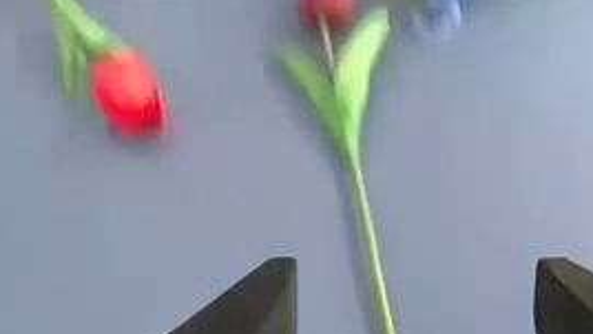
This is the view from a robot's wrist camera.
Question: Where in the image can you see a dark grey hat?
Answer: can't see any dark grey hat

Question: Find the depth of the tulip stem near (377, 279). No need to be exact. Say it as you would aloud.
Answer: thirty-three centimetres

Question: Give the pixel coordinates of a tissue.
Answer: not found

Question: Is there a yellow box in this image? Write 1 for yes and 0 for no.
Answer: 0

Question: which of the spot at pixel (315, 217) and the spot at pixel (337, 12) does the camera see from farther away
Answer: the spot at pixel (337, 12)

